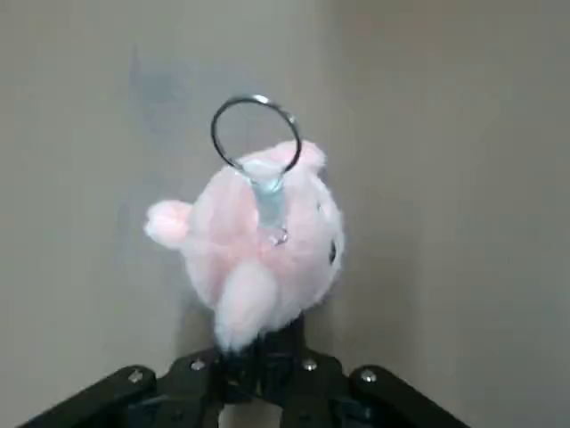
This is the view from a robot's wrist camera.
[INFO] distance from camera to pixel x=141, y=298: 19.9 centimeters
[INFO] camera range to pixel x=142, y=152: 20.8 centimeters
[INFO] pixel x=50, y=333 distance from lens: 19.5 centimeters
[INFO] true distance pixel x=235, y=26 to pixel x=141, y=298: 17.8 centimeters
